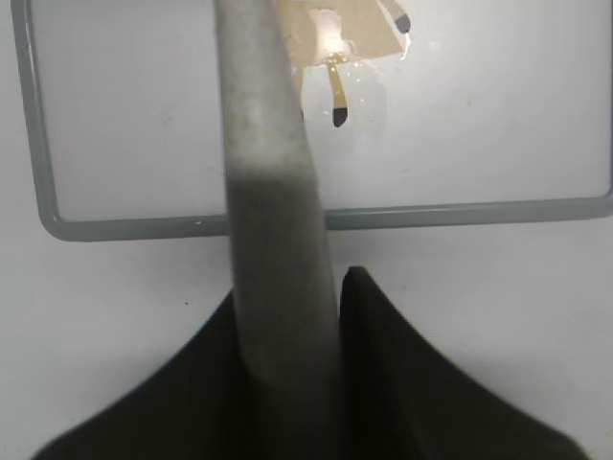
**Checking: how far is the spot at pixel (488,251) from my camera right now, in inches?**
7.2 in

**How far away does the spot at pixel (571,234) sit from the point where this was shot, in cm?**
18.0 cm

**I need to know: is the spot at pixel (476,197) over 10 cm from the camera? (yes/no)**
Yes

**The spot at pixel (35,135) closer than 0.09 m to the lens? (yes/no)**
No

